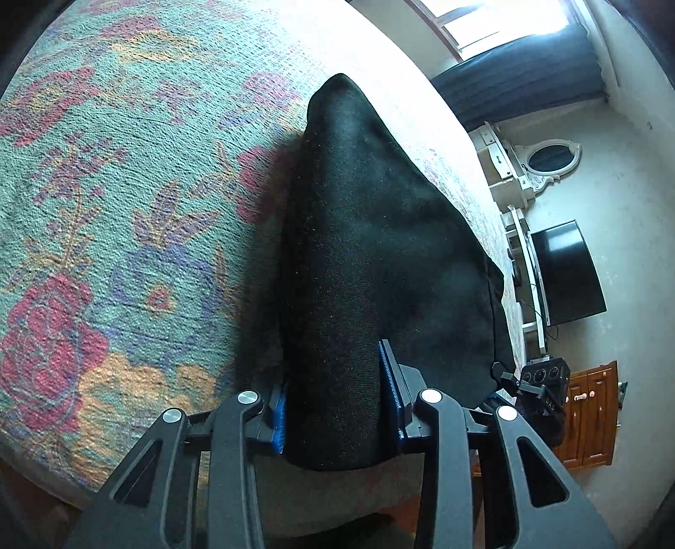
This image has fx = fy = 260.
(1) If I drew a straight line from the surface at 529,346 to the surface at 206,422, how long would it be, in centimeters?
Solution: I'd say 203.8 centimeters.
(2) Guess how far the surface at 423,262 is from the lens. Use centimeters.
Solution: 18.4 centimeters.
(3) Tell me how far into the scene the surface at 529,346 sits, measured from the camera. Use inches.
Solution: Depth: 57.5 inches.
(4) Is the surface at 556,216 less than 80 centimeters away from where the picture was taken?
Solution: No.
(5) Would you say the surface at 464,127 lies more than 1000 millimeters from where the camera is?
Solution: Yes.
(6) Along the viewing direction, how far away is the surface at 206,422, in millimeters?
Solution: The camera is 69 millimeters from the surface at 206,422.
